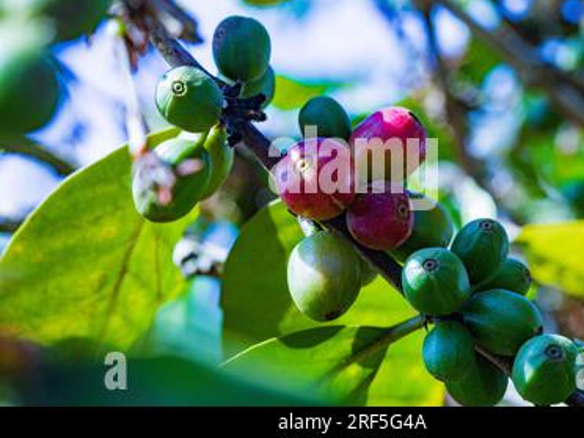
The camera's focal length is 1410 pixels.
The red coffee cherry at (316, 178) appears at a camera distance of 229 mm.
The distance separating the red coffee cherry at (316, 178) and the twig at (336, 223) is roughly 17 mm.
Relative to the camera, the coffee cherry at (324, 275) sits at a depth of 234 mm.
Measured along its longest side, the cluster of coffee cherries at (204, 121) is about 38 mm.
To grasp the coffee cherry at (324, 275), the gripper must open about 12 mm.
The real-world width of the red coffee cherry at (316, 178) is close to 13 mm.
